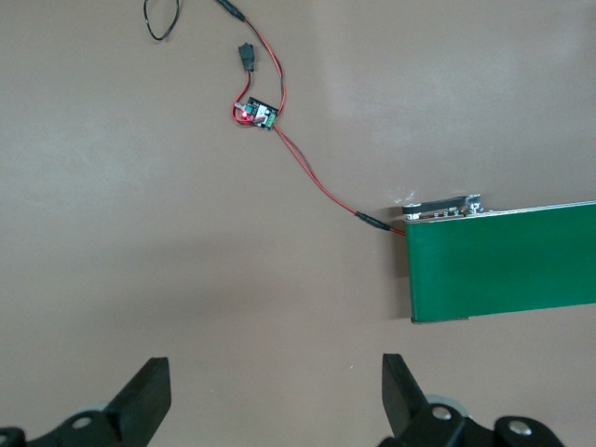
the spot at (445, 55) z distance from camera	53.8 centimeters
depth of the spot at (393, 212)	57.9 centimeters
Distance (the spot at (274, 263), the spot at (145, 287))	22.4 centimeters
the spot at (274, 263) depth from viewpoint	59.7 centimeters
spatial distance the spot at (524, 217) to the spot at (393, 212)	18.3 centimeters
